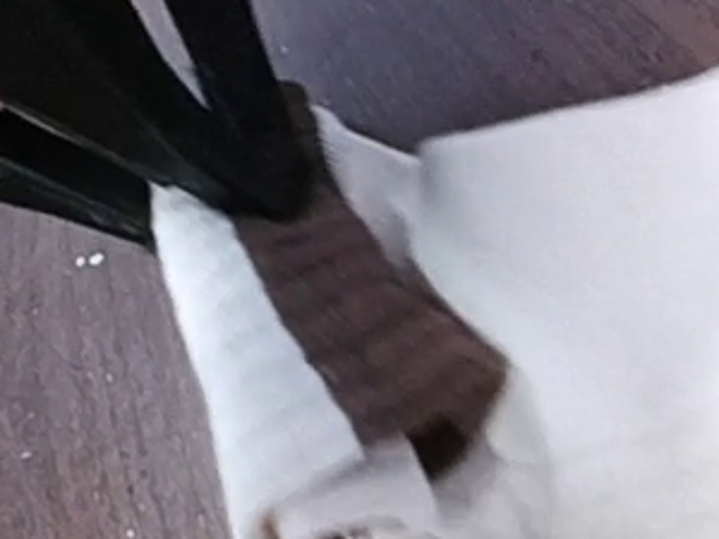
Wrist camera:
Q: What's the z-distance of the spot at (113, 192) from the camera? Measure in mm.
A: It's 127 mm away.
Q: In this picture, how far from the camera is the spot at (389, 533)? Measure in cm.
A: 10.5 cm.
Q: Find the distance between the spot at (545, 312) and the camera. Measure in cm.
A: I'd estimate 11.4 cm.
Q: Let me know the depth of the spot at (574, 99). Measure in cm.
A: I'd estimate 12.5 cm.
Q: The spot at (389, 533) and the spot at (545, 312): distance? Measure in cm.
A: approx 3.8 cm
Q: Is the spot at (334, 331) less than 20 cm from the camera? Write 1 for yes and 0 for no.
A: 1
